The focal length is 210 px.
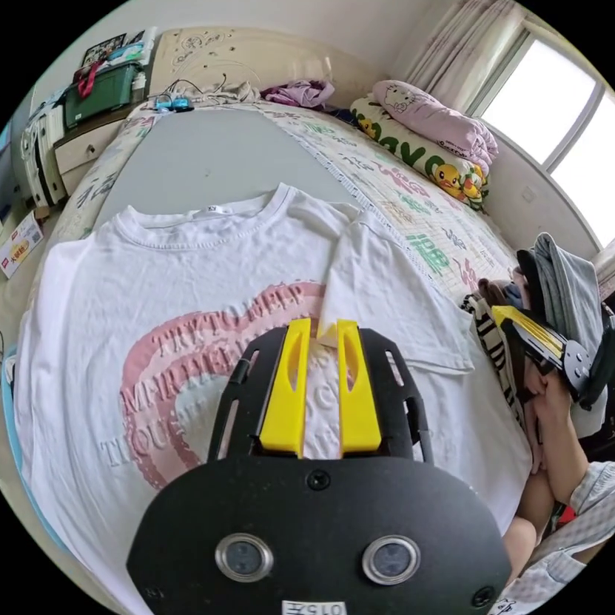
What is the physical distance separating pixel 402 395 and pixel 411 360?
15.9 centimetres

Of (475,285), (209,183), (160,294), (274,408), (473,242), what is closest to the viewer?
(274,408)

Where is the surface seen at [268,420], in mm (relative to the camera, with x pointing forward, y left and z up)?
(66, 14, -39)

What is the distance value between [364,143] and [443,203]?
0.513 meters

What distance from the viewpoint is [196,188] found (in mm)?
286

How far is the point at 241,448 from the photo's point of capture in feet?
0.187

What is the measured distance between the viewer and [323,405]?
0.531 ft

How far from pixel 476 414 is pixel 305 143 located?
796 millimetres

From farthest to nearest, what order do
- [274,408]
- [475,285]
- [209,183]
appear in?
[475,285] → [209,183] → [274,408]

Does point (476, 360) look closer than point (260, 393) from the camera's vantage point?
No

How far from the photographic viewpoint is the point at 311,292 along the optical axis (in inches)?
8.94

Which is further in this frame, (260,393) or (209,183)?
(209,183)

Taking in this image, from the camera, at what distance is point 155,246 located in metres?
0.206

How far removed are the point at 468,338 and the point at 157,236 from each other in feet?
1.500

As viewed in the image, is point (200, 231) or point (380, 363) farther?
point (200, 231)

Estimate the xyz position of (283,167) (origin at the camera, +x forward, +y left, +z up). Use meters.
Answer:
(0.392, 0.057, 0.302)

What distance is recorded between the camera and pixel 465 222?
0.667 meters

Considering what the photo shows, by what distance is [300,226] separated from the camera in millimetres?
283

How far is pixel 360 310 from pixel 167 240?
0.245 meters

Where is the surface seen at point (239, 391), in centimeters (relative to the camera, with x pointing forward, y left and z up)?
(7.7, 2.8, -3.3)

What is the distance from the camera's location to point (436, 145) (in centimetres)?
77.0

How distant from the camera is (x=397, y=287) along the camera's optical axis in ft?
0.848

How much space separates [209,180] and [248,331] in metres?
0.297
